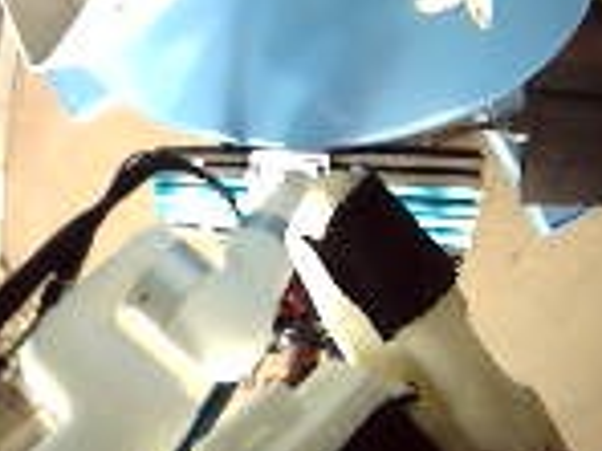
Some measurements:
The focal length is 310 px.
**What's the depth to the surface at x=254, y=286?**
32.5cm

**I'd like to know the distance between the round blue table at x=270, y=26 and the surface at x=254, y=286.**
32.7cm

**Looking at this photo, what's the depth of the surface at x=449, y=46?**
33.4cm

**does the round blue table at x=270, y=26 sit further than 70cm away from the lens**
Nope

